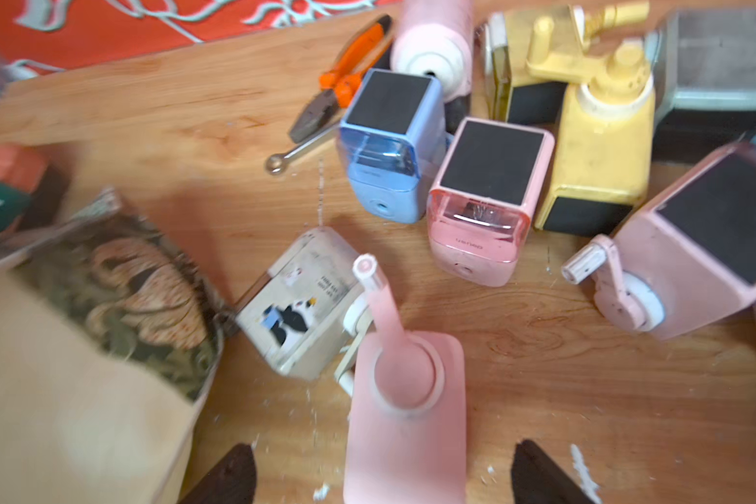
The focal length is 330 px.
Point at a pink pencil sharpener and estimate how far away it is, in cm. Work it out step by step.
Location: (491, 176)
Endpoints: (434, 182), (533, 214)
Apparent size = √((533 − 434)² + (214 − 182)²) = 104 px
Real size ≈ 5.3 cm
Distance = focal length × real size ÷ apparent size = 330 × 5.3 ÷ 104 = 16.8 cm
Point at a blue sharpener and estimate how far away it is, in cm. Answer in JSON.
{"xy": [390, 139], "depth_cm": 20.1}
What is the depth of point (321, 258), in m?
0.218
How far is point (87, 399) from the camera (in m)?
0.152
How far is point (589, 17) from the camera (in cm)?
23.2
